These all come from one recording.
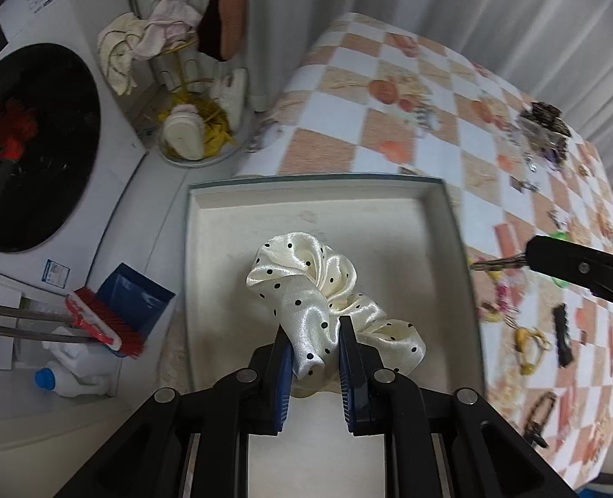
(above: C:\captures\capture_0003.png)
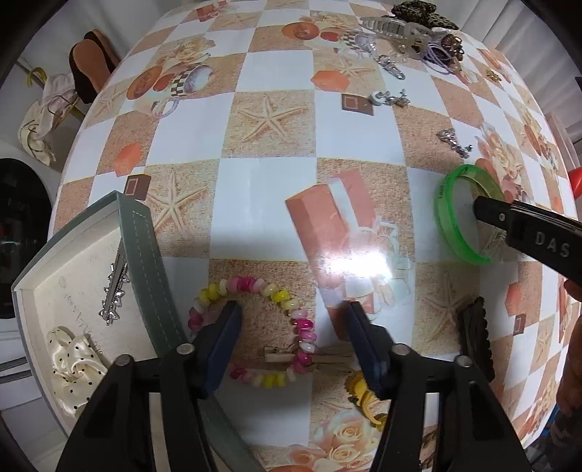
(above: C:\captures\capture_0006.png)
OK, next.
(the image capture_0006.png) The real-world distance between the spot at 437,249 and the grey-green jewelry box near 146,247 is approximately 0.182 m.
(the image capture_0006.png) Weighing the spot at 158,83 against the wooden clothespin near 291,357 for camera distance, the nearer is the wooden clothespin near 291,357.
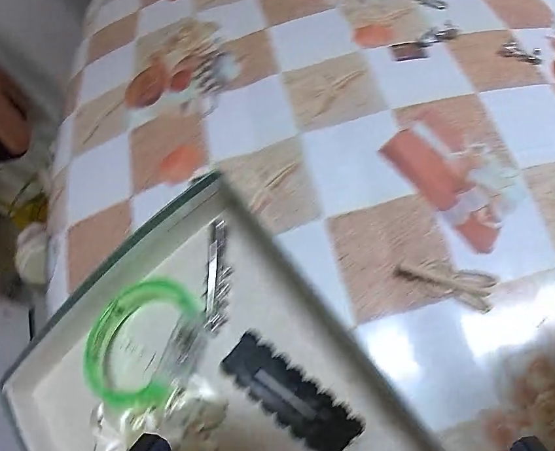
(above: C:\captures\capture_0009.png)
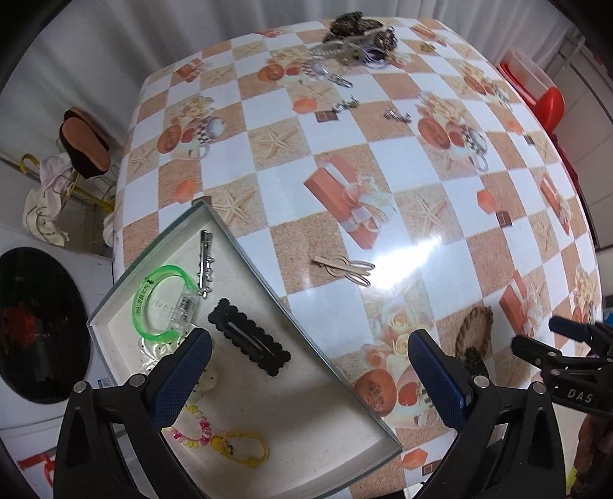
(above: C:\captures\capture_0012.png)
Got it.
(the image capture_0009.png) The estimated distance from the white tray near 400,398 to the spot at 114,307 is 0.172 m.
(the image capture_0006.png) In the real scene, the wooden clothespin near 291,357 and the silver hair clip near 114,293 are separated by 0.123 m, point to point.
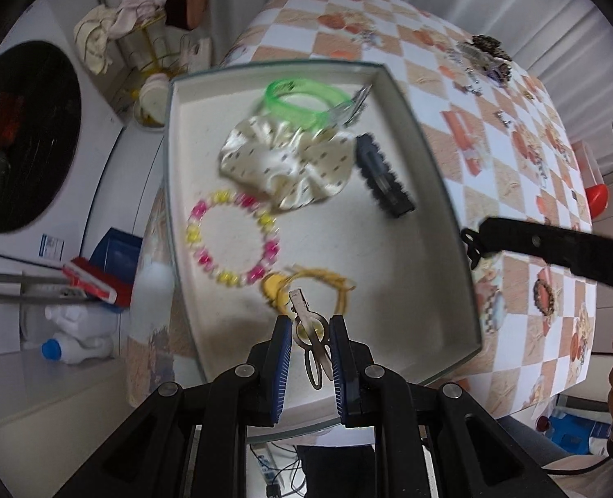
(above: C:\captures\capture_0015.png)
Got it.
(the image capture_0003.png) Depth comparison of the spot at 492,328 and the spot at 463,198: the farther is the spot at 463,198.
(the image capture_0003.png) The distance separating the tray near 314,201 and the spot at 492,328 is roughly 0.207 m.
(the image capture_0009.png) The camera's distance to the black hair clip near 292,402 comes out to 0.192 m.
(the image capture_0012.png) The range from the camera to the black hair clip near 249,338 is 0.195 m.
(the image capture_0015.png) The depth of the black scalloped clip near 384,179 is 0.202 m.
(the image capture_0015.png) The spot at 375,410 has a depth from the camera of 0.063 m.
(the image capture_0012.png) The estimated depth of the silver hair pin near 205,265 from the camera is 0.209 m.
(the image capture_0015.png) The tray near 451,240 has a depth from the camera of 0.186 m.
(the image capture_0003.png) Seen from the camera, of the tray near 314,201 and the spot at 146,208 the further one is the spot at 146,208.
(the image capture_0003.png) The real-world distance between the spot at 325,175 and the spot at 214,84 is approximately 0.791 m.
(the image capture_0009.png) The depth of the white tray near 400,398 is 0.173 m.
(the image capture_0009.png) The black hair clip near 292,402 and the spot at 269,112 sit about 0.192 m from each other.
